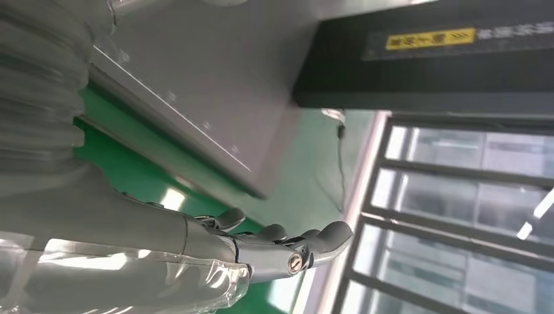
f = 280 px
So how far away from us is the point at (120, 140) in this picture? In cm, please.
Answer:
25.7
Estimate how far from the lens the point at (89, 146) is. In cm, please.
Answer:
24.2
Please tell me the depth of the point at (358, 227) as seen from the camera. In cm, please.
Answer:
297.6
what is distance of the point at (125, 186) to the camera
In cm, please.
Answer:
27.3
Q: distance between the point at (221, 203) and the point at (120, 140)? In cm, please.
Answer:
15.9
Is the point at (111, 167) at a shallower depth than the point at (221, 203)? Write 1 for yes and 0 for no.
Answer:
1
